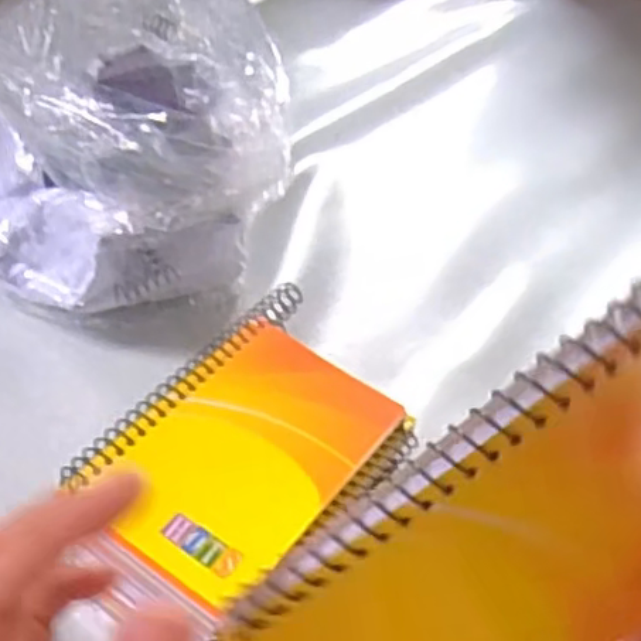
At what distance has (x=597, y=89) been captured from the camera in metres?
0.84

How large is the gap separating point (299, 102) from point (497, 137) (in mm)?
178

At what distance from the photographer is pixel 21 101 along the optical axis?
1.361 ft

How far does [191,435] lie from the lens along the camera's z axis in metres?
0.33

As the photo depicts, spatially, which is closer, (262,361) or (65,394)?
(262,361)

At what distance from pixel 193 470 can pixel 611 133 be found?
0.60 m

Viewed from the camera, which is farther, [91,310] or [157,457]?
[91,310]

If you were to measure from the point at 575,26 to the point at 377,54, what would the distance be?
0.716ft

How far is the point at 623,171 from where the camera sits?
2.435 ft

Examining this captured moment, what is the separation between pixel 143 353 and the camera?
50.5 centimetres

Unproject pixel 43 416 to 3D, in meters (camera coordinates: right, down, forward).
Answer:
(-0.162, 0.056, 0.464)

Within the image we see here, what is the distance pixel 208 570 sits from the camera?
0.933 feet

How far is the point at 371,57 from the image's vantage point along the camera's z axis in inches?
33.52

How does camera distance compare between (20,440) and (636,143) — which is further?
(636,143)

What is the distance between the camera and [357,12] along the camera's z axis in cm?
89.6

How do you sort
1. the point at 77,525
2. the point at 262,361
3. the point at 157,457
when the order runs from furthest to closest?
1. the point at 262,361
2. the point at 157,457
3. the point at 77,525

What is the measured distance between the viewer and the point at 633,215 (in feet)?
2.27

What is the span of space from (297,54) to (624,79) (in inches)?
12.14

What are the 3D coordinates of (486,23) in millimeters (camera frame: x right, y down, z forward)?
(162, -296, 912)

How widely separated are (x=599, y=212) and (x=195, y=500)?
1.632 feet

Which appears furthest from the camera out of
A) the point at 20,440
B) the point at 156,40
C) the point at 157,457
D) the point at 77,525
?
the point at 156,40

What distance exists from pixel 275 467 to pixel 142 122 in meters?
0.19

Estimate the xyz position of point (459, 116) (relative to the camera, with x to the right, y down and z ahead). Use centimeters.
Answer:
(11.9, -17.7, 78.8)
